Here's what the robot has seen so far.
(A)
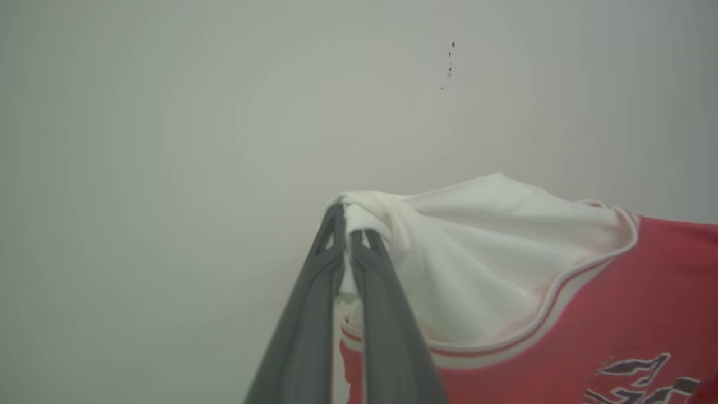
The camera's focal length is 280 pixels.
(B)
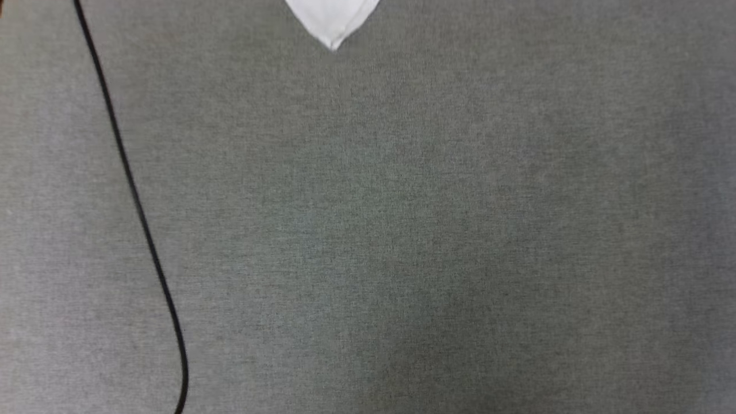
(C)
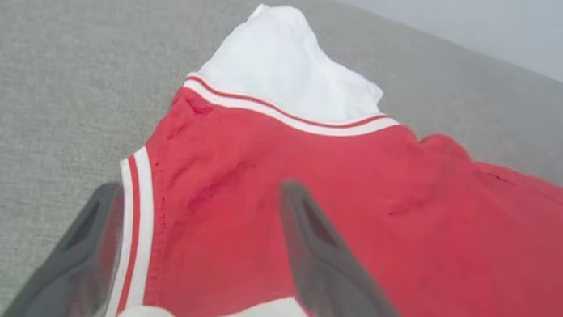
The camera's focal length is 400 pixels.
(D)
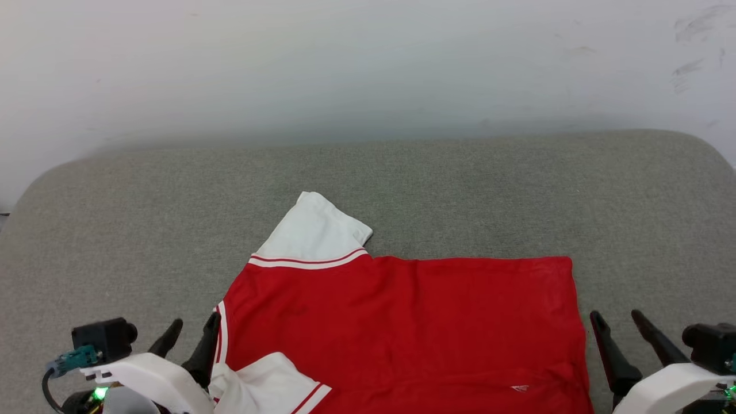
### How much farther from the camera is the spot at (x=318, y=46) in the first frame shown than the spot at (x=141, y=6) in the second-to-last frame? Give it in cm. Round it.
8 centimetres.

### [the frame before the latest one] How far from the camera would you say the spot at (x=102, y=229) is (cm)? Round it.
8 centimetres.

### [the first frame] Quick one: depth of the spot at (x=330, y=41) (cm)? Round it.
39 centimetres.

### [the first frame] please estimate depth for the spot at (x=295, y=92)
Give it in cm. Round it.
38 centimetres.

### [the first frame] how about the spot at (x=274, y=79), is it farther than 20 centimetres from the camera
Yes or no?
Yes.

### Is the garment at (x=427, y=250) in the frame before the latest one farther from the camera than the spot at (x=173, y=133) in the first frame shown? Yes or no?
No.

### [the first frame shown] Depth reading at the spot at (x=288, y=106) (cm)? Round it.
39 centimetres.

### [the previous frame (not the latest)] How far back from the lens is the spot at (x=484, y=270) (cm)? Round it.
29 centimetres.

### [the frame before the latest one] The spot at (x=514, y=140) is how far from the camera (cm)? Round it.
42 centimetres.

